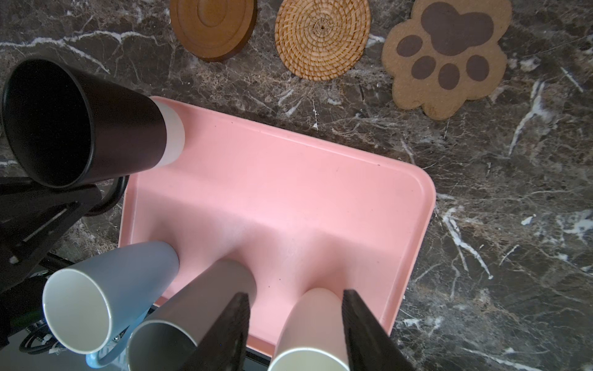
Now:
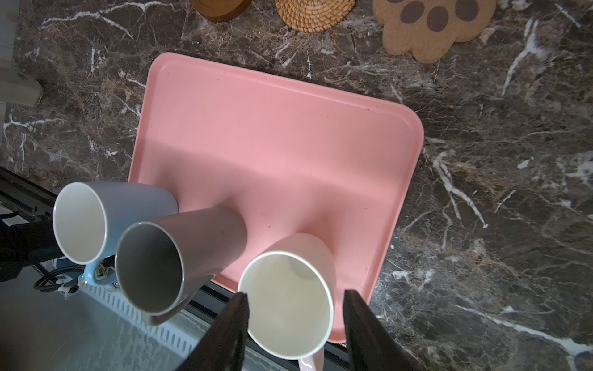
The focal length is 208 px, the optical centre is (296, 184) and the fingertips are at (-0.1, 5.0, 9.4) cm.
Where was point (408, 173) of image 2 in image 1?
[420, 229]
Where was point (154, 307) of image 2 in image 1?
out of view
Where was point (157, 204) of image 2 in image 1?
[156, 263]
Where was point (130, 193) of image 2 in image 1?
[127, 261]
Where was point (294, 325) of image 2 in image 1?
out of view
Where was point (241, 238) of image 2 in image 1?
[251, 292]
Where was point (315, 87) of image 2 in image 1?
[324, 142]
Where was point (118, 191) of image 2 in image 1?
[116, 267]
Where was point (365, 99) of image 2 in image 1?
[376, 156]
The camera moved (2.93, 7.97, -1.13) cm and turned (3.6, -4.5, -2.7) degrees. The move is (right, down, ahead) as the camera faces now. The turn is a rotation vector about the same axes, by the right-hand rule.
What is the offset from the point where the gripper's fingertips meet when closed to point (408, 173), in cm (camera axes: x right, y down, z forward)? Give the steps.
Match in image 1: (420, 229)
Lens distortion: small
Without the rotation = (420, 229) rotated by (-3.6, 4.5, 2.7) degrees = (443, 252)
Shift in y = 252 - 173 = 79 px
Pixels from centre = 252 - 184 = 68 px
Depth = (focal length × move down - pixels from centre × move ahead) / shift = (208 × 7.97 - 68 × (-1.13)) / 79 = (1657.76 - (-76.84)) / 79 = 1734.6 / 79 = 22.0 cm
Right of the camera = (x - centre x) × depth / focal length = (408 - 296) × 22.0 / 208 = 11.8 cm
Down from the camera = (y - centre y) × depth / focal length = (173 - 184) × 22.0 / 208 = -1.2 cm
From the fingertips = (right, down, depth) - fingertips = (11.8, -1.2, 22.0) - (-0.1, 5.0, 9.4) = (11.9, -6.2, 12.6) cm
Is that point where the fingertips would close? no
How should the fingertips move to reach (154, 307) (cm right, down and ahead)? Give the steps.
Match in image 1: out of view, so can't triangulate
Estimated depth ≈ 19.2 cm
Right of the camera ≈ -13.2 cm
Down from the camera ≈ 10.7 cm
From the fingertips = (right, down, depth) - fingertips = (-13.2, 10.7, 19.2) - (-0.1, 5.0, 9.4) = (-13.1, 5.7, 9.8) cm
Is that point where the fingertips would close? no
